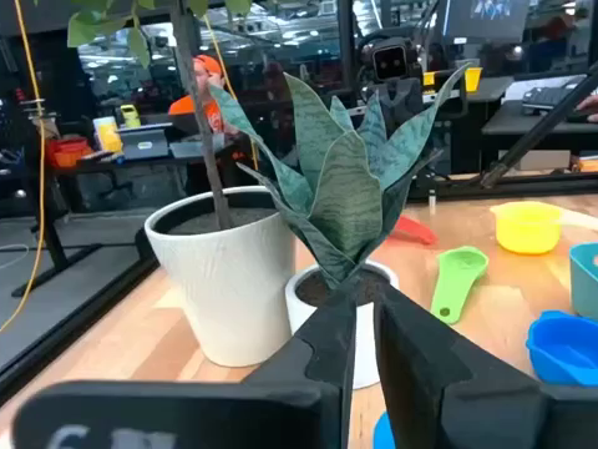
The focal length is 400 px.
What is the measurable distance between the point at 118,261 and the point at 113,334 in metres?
2.768

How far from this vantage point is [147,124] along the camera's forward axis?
85.10 inches

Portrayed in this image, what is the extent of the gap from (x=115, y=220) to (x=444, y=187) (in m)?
3.792

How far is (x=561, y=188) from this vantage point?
2.214ft

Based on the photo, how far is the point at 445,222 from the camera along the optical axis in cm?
62.8

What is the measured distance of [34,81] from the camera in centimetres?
219.3

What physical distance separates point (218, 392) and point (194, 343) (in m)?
0.408

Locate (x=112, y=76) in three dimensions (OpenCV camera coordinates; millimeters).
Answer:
(-1491, -1187, 3333)

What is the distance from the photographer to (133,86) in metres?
3.340

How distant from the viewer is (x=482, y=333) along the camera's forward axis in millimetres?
362

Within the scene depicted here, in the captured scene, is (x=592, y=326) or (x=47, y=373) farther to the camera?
(x=47, y=373)

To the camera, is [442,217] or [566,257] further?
[442,217]

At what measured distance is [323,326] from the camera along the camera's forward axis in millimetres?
78

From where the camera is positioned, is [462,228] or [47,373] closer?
[47,373]

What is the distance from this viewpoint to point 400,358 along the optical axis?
7.6 cm

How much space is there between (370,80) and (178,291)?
1.299 ft

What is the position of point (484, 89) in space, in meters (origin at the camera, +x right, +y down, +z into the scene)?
(0.508, -0.371, 1.075)

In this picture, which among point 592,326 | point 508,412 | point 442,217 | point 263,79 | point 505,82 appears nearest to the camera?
point 508,412

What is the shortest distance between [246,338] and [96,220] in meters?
4.114

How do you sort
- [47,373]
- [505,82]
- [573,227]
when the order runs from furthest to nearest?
[505,82] > [573,227] > [47,373]

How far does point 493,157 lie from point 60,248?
2886mm

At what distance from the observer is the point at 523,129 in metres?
0.971

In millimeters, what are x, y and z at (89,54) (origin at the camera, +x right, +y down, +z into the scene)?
(-1659, -1349, 3296)
